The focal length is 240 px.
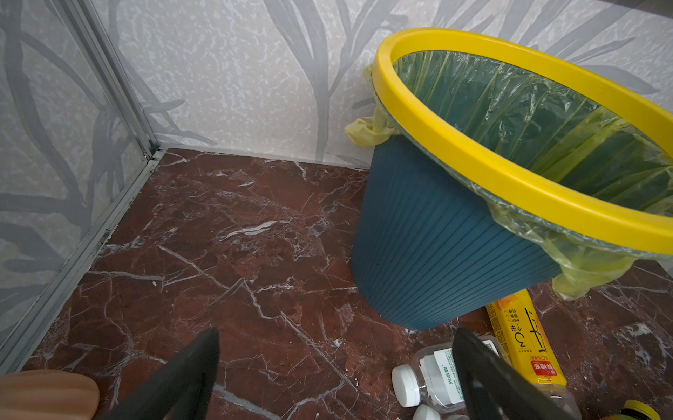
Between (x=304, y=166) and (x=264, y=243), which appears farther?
(x=304, y=166)

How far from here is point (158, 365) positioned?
292 mm

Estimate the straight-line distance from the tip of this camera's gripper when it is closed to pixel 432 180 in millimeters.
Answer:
126

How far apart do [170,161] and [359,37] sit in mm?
440

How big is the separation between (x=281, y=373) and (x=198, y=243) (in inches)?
9.25

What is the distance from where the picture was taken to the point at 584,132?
0.845 feet

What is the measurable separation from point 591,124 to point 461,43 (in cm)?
16.2

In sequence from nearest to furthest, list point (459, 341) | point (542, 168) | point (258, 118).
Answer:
point (459, 341) → point (542, 168) → point (258, 118)

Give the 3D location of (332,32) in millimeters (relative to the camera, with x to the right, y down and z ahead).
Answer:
(-4, -283, 402)

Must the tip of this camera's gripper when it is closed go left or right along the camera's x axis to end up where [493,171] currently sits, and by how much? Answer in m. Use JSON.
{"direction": "right", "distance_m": 0.083}

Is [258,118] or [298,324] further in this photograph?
[258,118]

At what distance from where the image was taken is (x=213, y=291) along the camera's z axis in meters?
0.354

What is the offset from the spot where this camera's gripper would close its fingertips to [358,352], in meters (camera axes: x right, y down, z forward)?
(0.034, 0.138, 0.239)

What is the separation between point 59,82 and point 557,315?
891 millimetres

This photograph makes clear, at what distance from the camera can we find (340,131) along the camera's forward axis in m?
0.538

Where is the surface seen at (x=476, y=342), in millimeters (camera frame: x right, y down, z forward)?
(49, 43, 82)

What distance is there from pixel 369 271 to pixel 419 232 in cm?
13.4

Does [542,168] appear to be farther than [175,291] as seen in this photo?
No

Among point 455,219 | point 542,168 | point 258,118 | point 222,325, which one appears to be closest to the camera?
point 455,219

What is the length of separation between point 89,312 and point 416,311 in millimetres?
433

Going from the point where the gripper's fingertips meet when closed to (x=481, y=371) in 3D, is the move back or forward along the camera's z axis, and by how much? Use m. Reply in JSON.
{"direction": "back", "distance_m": 0.018}

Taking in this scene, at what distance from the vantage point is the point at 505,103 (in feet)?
0.988

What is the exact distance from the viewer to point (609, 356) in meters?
0.383

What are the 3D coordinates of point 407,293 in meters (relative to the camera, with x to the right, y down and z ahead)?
(0.085, 0.093, 0.277)

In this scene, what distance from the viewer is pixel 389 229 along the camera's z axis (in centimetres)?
24.1

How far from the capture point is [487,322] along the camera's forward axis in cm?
38.6

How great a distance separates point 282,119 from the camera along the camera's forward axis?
1.694ft
